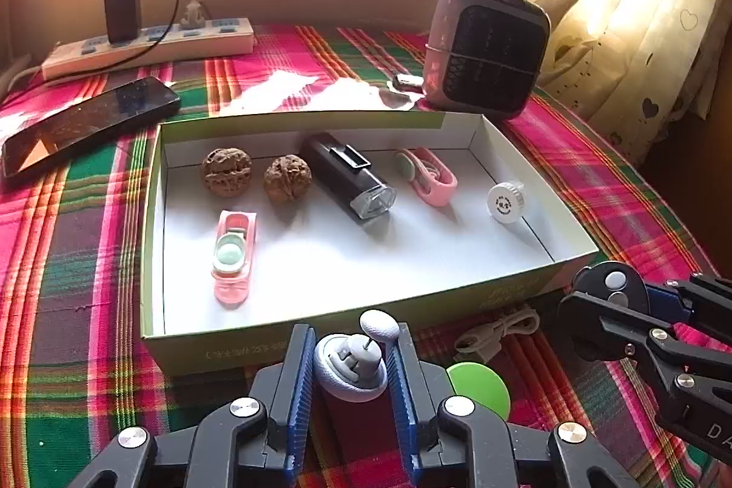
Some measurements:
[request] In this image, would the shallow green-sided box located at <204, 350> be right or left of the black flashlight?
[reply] left
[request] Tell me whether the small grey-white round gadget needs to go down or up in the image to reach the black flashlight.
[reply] up
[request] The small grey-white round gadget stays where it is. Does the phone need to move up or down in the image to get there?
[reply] down
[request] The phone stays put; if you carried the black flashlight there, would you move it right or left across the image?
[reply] left
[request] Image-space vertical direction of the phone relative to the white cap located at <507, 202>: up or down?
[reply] up
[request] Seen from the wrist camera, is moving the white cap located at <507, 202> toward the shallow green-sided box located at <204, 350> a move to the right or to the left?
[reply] left
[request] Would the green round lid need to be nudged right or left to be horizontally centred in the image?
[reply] left
